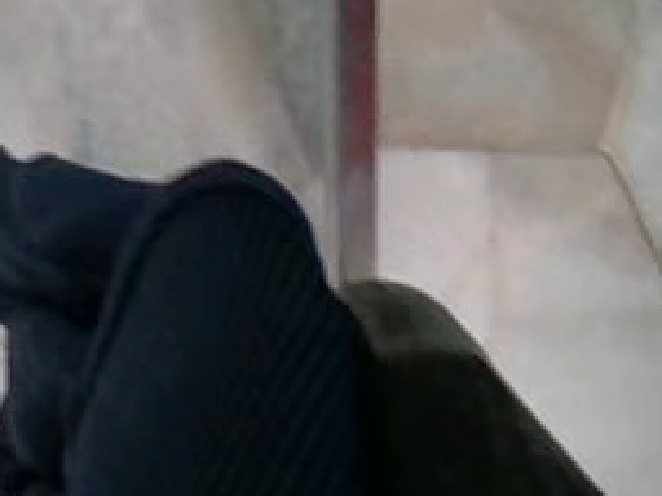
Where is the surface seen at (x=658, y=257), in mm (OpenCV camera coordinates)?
(221, 8, 753)

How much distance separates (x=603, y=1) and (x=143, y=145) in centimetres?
34.3

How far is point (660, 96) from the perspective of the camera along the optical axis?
0.778 m

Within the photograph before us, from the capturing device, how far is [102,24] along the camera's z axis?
2.263ft

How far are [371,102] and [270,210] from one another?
425 mm

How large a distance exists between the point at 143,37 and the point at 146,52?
0.035ft

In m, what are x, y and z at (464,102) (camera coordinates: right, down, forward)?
(0.088, -0.098, 0.741)

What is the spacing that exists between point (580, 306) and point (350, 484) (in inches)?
27.15

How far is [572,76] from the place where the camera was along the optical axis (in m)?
0.764

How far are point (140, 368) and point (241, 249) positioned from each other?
0.037 ft

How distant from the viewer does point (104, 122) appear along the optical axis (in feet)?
2.220

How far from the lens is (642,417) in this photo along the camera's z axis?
0.727 metres

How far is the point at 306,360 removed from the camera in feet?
0.220

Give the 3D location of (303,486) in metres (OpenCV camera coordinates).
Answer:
(-0.002, 0.014, 0.062)

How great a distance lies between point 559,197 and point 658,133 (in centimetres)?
8.8

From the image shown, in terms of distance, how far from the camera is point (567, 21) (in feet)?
2.531

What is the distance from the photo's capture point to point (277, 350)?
0.067m

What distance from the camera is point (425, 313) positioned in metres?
0.084
